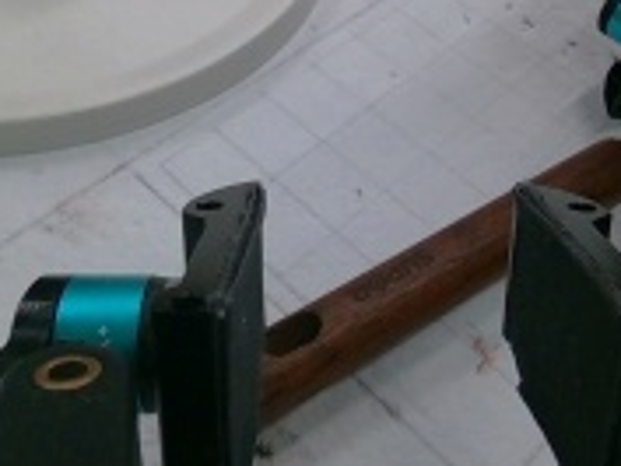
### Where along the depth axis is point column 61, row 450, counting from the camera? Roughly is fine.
around 6cm

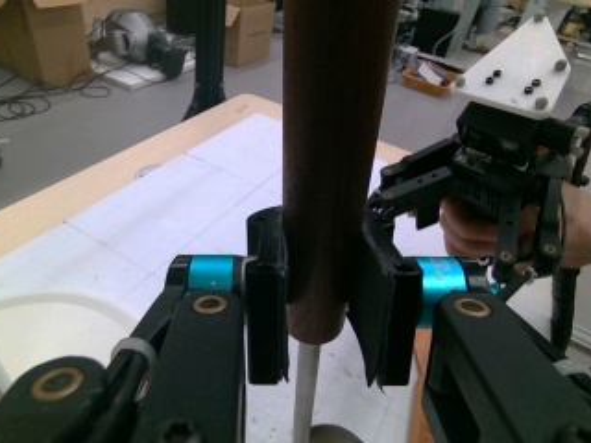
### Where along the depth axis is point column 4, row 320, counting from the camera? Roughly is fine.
around 32cm

